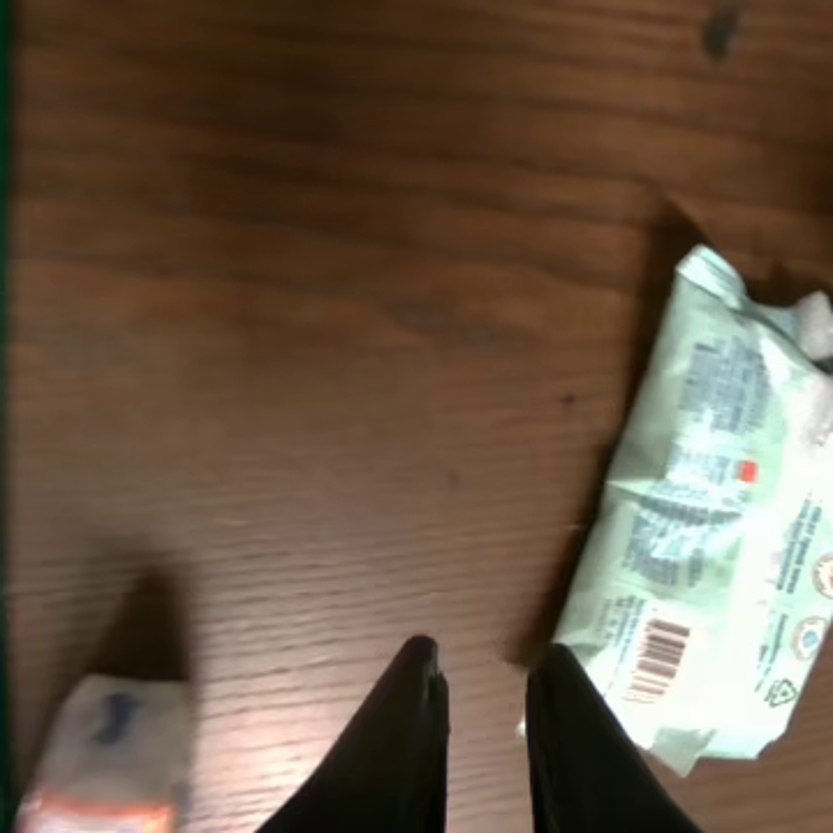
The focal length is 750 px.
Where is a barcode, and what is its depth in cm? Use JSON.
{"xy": [662, 639], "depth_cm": 19.3}
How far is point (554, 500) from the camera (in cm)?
20.8
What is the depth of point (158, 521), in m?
0.181
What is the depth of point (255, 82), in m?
0.178
